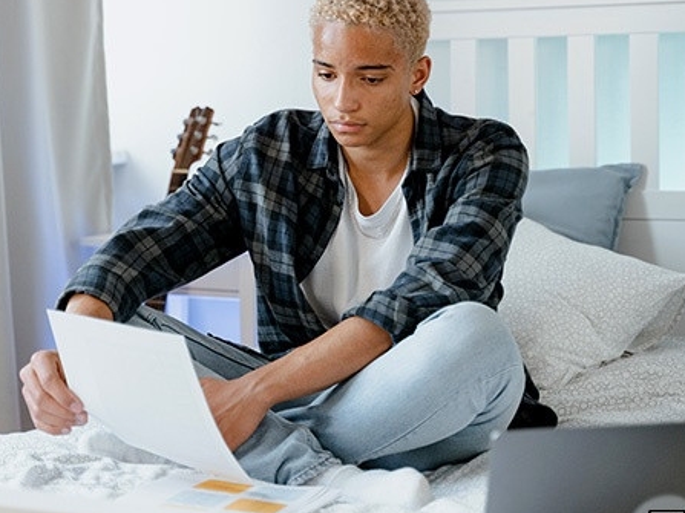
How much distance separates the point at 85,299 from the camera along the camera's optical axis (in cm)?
194

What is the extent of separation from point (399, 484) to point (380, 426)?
14 centimetres

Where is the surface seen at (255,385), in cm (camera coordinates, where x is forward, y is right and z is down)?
(179, -10, 15)

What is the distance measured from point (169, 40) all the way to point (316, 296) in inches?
58.3

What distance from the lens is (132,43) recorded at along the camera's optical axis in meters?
3.50

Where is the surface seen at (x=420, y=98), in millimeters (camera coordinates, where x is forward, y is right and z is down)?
(2134, 109, -220)

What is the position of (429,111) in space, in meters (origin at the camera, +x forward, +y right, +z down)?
(2.10, 0.12, -0.20)

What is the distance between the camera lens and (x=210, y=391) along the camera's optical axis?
1789mm

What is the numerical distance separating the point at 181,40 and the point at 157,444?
1937 millimetres

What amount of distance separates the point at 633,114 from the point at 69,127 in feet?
3.67

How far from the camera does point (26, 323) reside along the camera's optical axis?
296 cm

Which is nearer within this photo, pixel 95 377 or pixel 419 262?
pixel 95 377

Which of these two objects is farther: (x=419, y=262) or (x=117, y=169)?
(x=117, y=169)

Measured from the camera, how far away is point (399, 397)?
1793 mm

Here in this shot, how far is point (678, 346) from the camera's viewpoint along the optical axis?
8.72 ft

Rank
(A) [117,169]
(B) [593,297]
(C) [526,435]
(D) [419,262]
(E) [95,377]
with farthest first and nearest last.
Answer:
1. (A) [117,169]
2. (B) [593,297]
3. (D) [419,262]
4. (E) [95,377]
5. (C) [526,435]

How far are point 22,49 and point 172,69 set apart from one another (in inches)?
22.5

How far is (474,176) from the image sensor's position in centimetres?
203

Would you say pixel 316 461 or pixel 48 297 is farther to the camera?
pixel 48 297

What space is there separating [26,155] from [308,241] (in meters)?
1.04

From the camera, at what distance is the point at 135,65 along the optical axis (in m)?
3.50

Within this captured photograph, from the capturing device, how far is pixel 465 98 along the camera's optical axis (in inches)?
122

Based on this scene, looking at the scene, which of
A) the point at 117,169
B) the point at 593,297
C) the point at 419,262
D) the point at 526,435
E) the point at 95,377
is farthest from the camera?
the point at 117,169
